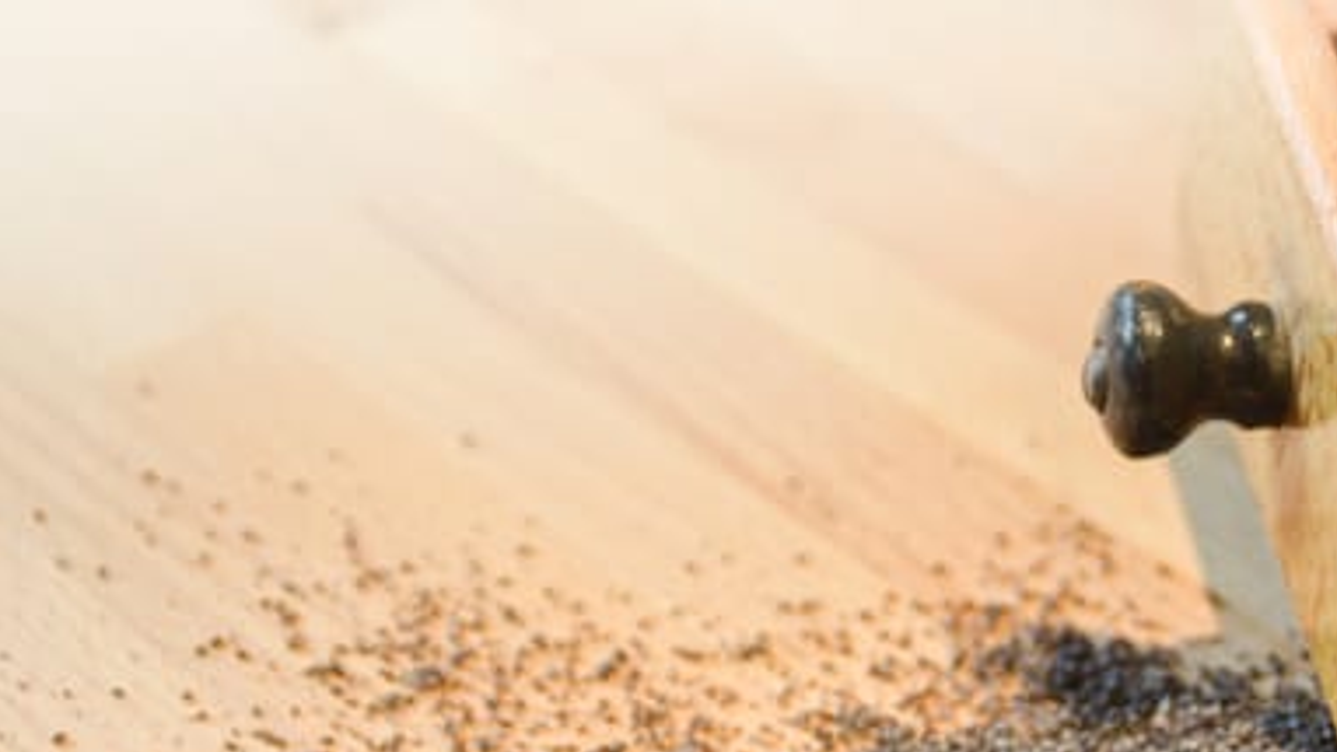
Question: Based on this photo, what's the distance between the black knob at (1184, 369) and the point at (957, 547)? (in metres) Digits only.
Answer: 0.071

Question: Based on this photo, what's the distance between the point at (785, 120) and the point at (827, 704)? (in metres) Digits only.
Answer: 0.135

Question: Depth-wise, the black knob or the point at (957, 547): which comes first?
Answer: black knob

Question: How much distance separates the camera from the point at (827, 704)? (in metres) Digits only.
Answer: 0.425

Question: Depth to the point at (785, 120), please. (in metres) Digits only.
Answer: 0.534

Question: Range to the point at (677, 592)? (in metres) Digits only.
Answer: 0.441

